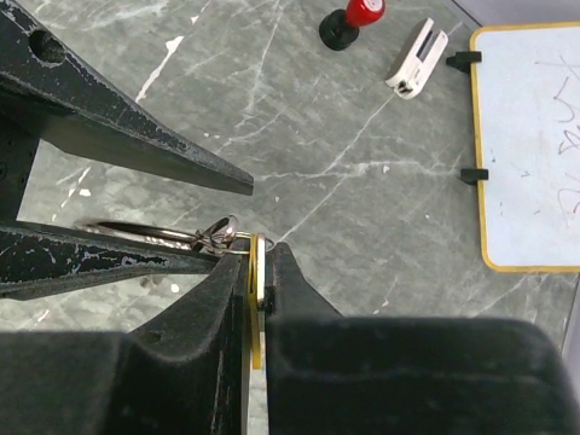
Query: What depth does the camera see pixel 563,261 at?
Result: roughly 21.5 inches
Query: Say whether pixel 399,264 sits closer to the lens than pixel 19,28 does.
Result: no
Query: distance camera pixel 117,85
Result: roughly 16.4 inches
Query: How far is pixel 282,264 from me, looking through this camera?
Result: roughly 4.7 inches
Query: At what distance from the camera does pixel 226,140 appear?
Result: roughly 18.0 inches
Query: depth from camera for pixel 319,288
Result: roughly 19.1 inches
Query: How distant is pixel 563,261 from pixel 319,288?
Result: roughly 11.4 inches
